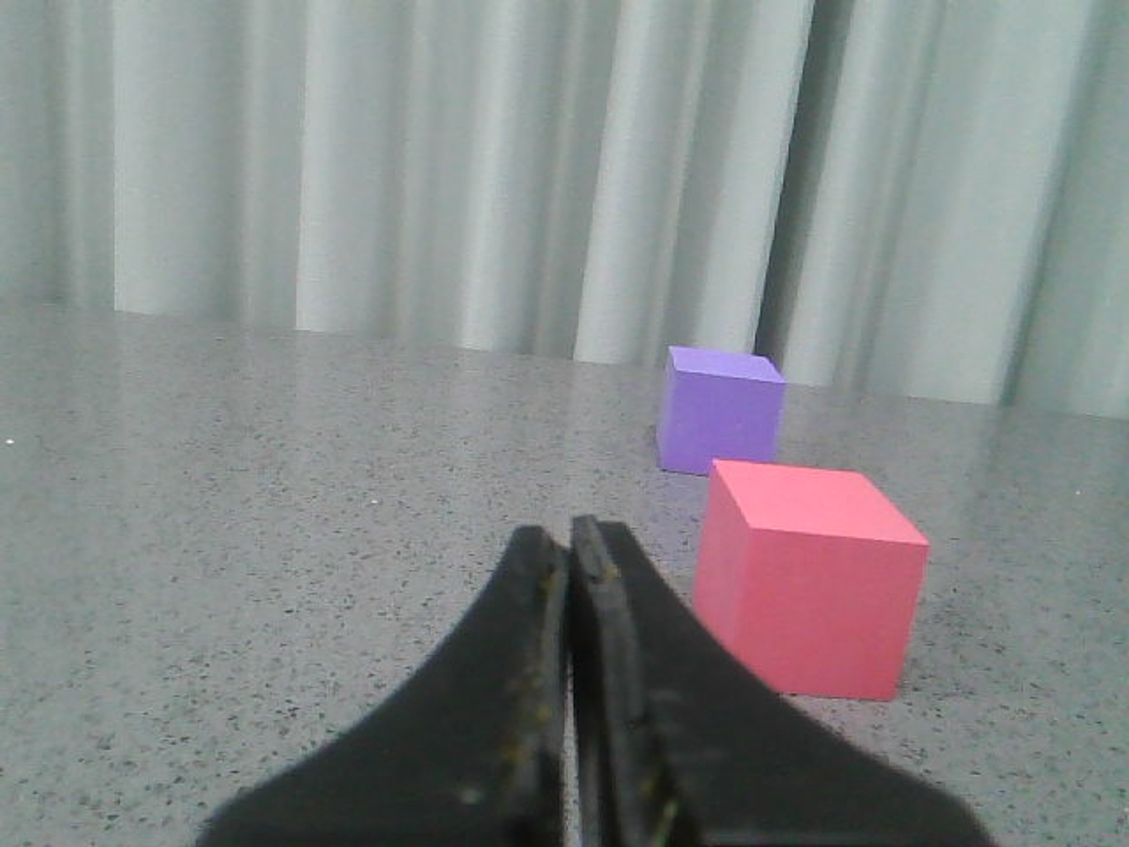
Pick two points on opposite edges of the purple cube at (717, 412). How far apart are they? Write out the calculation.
Real size ≈ 6.5 cm
Opposite edges: (661, 405), (778, 421)
Size in pixels = √((778 - 661)² + (421 - 405)²) = 118 px
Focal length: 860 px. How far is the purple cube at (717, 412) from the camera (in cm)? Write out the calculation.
Depth = focal length · real size / size in pixels = 860 · 6.5 / 118 = 47.4 cm
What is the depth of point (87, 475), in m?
0.405
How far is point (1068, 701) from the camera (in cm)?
31.3
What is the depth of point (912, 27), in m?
0.673
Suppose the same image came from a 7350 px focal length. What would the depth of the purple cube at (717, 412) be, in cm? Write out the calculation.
Depth = focal length · real size / size in pixels = 7350 · 6.5 / 118 = 404.9 cm
